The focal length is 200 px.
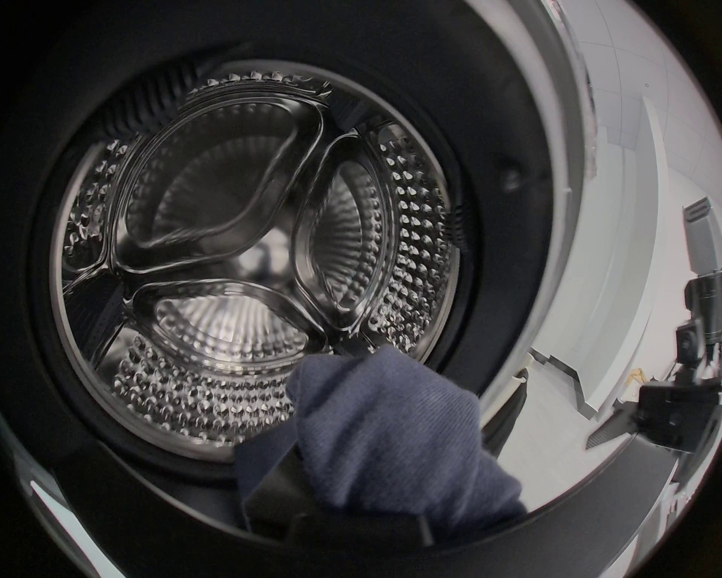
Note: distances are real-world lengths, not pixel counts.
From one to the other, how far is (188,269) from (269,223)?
0.148 m

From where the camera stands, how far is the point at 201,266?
0.244 m

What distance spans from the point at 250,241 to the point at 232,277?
6.7 cm

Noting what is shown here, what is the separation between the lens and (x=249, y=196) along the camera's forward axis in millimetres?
240

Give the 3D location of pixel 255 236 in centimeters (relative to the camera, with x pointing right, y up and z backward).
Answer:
(-15.4, 7.6, -25.9)

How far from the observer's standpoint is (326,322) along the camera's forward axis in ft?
1.302

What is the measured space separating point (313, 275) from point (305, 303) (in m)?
0.058

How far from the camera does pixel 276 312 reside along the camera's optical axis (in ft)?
1.107

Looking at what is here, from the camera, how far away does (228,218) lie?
233 millimetres

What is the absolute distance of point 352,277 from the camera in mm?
390

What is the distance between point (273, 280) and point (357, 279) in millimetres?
160

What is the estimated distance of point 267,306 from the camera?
325 millimetres

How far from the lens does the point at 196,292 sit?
25.6cm

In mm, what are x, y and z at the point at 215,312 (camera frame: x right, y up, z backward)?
(-240, -41, -277)

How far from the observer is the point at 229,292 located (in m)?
0.283

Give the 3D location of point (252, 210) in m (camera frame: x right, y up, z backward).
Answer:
(-0.155, 0.112, -0.247)

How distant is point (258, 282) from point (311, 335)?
0.511 feet
